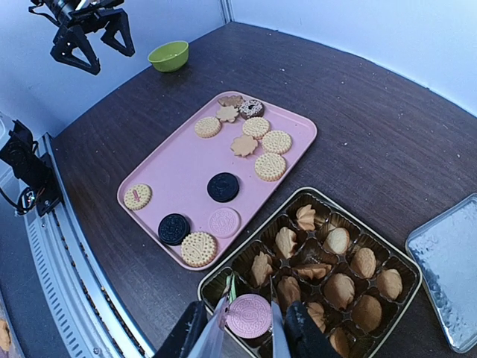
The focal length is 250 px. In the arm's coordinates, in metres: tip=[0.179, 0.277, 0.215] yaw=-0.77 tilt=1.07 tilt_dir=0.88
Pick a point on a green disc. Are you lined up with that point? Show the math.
Green disc: pixel (233, 289)
Where the gripper would land if lowered straight down: (273, 330)
Error right in the picture ≈ -0.038 m
Error up in the picture ≈ 0.044 m
Picture right, in the arm's axes = (cos(yaw), sin(yaw)) = (cos(-0.77), sin(-0.77)) = (0.718, -0.696)
Picture up, in the arm's axes = (-sin(yaw), cos(yaw)) = (0.696, 0.718)
Move = error right × picture right + error up × picture up = -0.038 × (0.718, -0.696) + 0.044 × (0.696, 0.718) = (0.003, 0.058) m
New position = tip + move = (0.179, 0.277) + (0.003, 0.058) = (0.182, 0.335) m
Distance to move = √(0.003² + 0.058²) = 0.058 m
Lined up (within 0.02 m)? 0.058 ≥ 0.02, so no
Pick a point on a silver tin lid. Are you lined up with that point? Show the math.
Silver tin lid: pixel (447, 269)
Where the gripper would land if lowered straight down: (273, 330)
Error right in the picture ≈ 0.240 m
Error up in the picture ≈ 0.034 m
Picture right, in the arm's axes = (cos(yaw), sin(yaw)) = (cos(-0.77), sin(-0.77)) = (0.718, -0.696)
Picture up, in the arm's axes = (-sin(yaw), cos(yaw)) = (0.696, 0.718)
Move = error right × picture right + error up × picture up = 0.240 × (0.718, -0.696) + 0.034 × (0.696, 0.718) = (0.196, -0.143) m
New position = tip + move = (0.179, 0.277) + (0.196, -0.143) = (0.375, 0.134) m
Distance to move = √(0.196² + (-0.143)²) = 0.243 m
Lined up (within 0.02 m)? 0.243 ≥ 0.02, so no
